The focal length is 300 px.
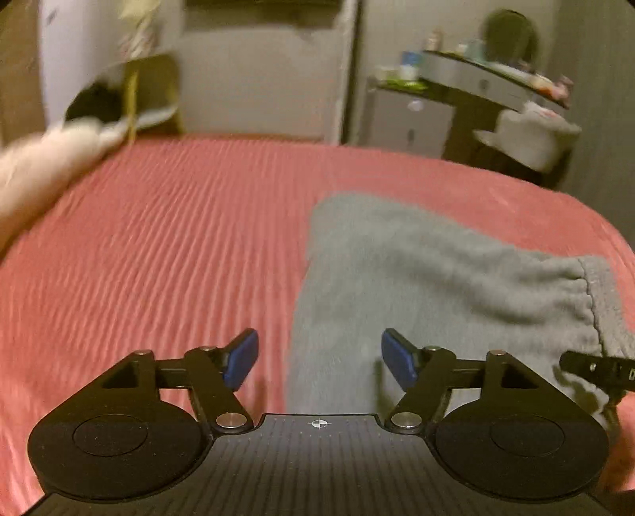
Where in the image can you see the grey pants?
[429, 278]

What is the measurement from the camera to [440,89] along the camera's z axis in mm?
1375

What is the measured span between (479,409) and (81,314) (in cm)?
38.7

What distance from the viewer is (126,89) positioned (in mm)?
1575

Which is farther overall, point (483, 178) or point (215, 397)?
point (483, 178)

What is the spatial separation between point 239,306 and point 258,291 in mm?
29

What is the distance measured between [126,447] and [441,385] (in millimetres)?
83

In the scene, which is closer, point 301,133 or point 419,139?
point 419,139

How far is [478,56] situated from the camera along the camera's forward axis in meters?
1.38

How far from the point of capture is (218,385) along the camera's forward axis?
0.252 ft

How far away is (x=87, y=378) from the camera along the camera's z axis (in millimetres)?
213

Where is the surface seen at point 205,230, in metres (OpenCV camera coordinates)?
(-0.166, -0.052, 0.396)

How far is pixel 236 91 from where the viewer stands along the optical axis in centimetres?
182.1

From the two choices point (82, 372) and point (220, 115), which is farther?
point (220, 115)

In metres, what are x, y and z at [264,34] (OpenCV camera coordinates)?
(-0.401, -1.584, 1.548)

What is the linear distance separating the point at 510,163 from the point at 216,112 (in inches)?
79.98

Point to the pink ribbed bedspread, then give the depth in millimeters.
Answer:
[158,258], 343 millimeters

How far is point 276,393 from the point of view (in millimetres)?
238

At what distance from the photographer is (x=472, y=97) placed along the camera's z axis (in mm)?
1341
